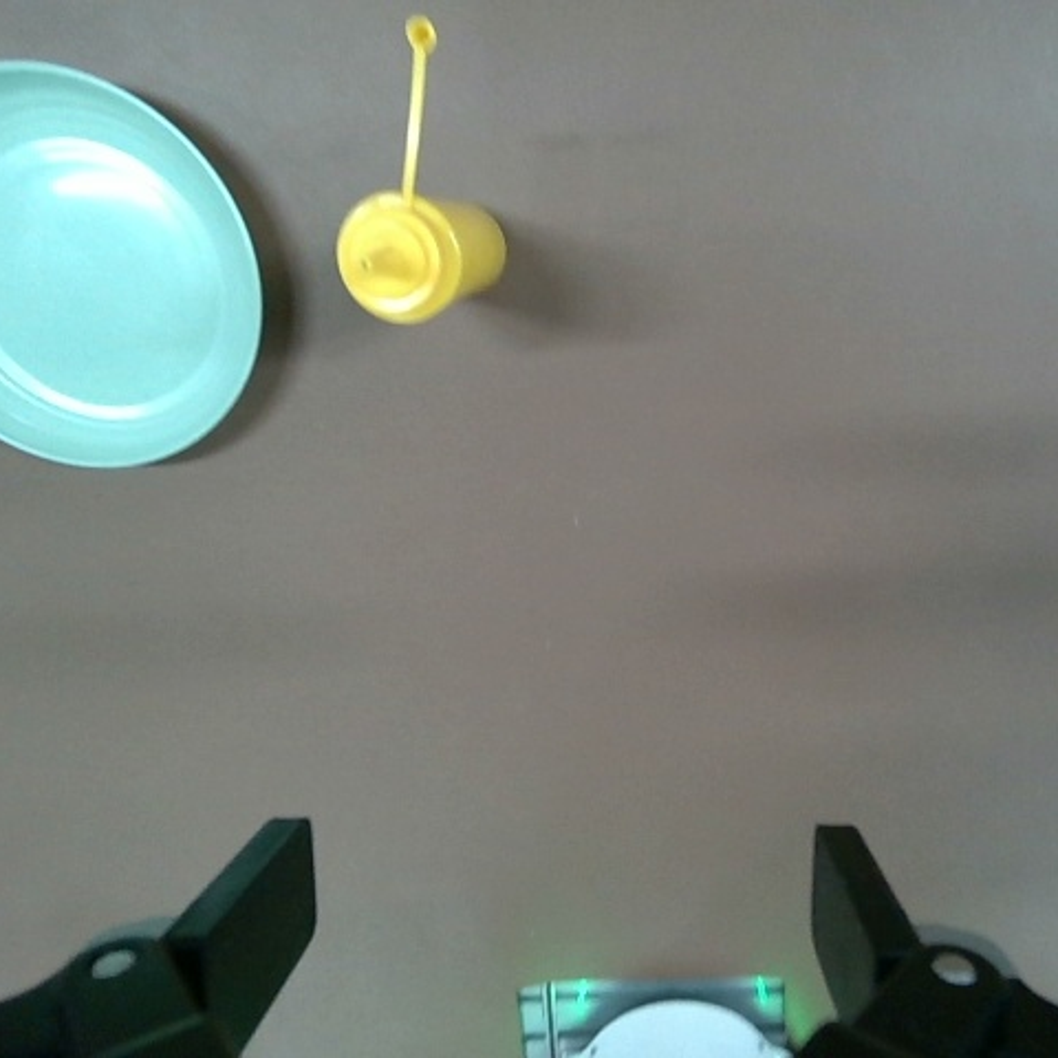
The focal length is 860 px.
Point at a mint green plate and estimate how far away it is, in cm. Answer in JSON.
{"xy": [76, 261], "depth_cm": 45.2}
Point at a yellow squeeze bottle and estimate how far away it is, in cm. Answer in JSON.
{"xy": [424, 254], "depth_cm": 31.9}
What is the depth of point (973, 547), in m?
0.517
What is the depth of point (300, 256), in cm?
45.7
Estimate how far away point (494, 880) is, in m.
0.598
